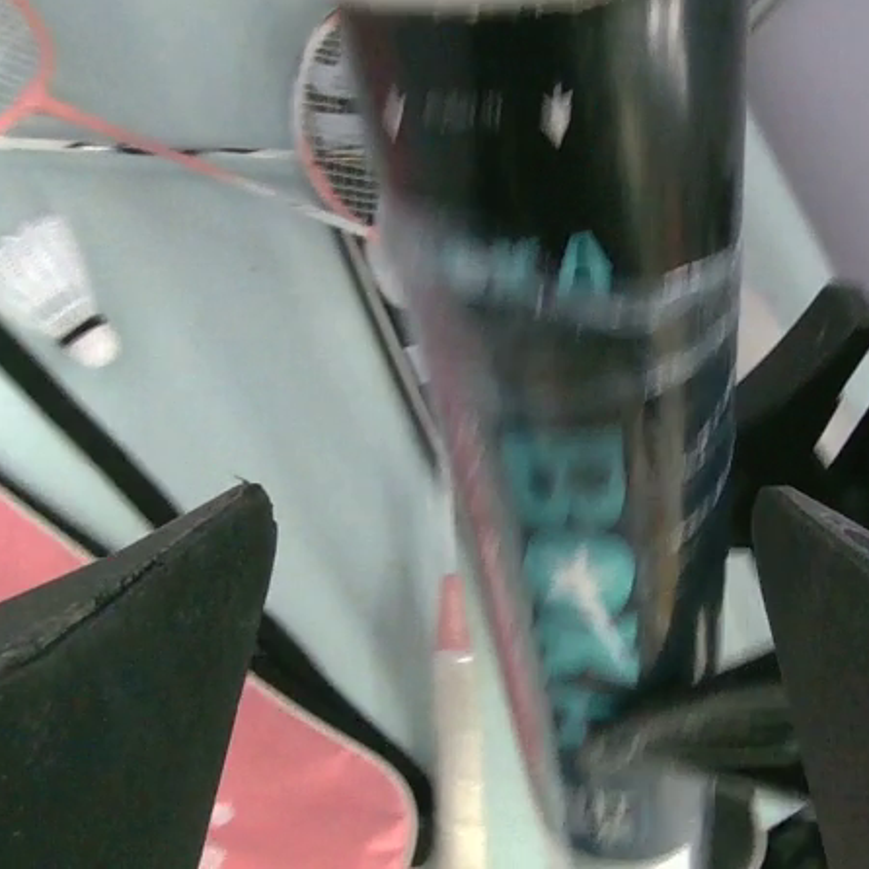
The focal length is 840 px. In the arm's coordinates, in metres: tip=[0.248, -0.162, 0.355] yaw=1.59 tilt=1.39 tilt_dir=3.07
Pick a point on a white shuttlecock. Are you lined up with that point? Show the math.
White shuttlecock: pixel (28, 275)
Spot straight below the gripper: (209, 723)
Offset right in the image ≈ -0.131 m
Offset up in the image ≈ 0.208 m
Image right, in the arm's axes = (cos(yaw), sin(yaw)) = (cos(1.59), sin(1.59)) = (-0.019, 1.000)
Image up, in the arm's axes = (-sin(yaw), cos(yaw)) = (-1.000, -0.019)
Move = offset right × image right + offset up × image up = -0.131 × (-0.019, 1.000) + 0.208 × (-1.000, -0.019) = (-0.206, -0.135) m
Goal = tip + move = (0.248, -0.162) + (-0.206, -0.135) = (0.042, -0.297) m
Distance to move = √((-0.206)² + (-0.135)²) = 0.246 m
Lined up (within 0.02 m)? 0.246 ≥ 0.02, so no
